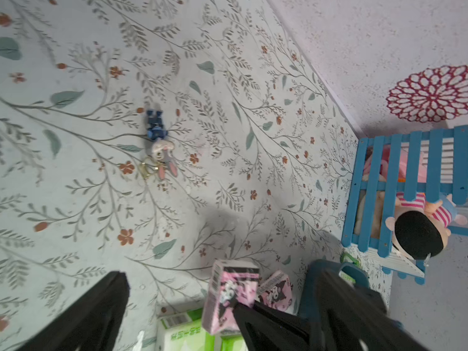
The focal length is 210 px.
the pink pack seen at (234, 279) less than 300 mm from the end effector fingertips
Yes
